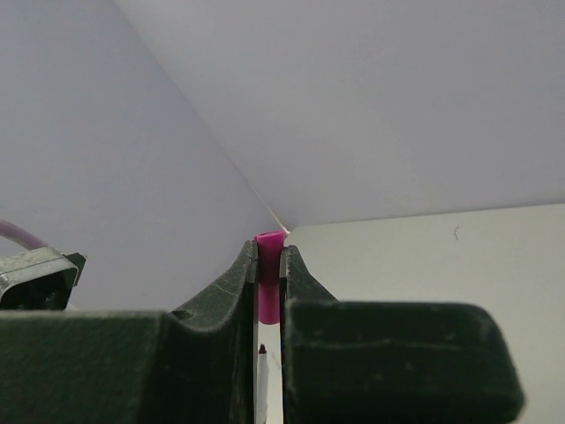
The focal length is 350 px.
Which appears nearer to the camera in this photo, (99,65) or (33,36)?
(33,36)

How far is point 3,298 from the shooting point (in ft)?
0.564

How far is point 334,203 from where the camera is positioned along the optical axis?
2.675ft

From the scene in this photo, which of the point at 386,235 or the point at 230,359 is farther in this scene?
the point at 386,235

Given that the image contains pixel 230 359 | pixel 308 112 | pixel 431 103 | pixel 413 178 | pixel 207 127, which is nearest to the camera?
pixel 230 359

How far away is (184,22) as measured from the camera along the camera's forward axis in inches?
27.98

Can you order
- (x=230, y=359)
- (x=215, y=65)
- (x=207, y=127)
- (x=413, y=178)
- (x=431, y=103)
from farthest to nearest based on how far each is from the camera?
(x=207, y=127), (x=215, y=65), (x=413, y=178), (x=431, y=103), (x=230, y=359)

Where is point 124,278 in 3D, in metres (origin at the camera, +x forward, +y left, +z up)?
(0.758, 0.361, -0.152)

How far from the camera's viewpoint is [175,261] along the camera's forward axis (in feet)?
2.719

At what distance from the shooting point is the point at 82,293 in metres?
0.706

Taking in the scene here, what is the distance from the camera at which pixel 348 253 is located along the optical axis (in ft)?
2.341

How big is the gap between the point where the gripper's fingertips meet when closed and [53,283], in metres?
0.140

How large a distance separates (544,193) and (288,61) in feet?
1.522

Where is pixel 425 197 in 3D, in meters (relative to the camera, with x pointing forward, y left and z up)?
(0.642, -0.254, 0.022)

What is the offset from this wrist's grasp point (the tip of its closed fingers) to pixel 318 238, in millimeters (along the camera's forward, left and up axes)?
(693, -73, -54)

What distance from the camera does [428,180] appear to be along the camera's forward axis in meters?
0.615

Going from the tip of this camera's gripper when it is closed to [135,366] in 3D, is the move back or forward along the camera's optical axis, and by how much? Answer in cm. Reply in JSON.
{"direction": "back", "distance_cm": 11.5}

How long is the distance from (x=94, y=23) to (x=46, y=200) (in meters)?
0.402

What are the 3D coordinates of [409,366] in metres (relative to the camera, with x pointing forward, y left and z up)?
(0.031, -0.011, -0.014)

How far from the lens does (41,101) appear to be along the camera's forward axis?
68.8 centimetres

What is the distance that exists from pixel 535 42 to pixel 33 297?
53.4 cm

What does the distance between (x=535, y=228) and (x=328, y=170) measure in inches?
15.34

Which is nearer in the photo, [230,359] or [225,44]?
[230,359]

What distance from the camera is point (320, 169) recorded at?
76.4 cm

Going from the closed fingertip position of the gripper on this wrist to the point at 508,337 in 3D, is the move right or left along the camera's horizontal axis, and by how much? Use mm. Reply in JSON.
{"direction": "right", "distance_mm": 24}

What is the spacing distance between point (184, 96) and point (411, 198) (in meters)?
0.606

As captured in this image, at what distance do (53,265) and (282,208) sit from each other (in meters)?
0.779
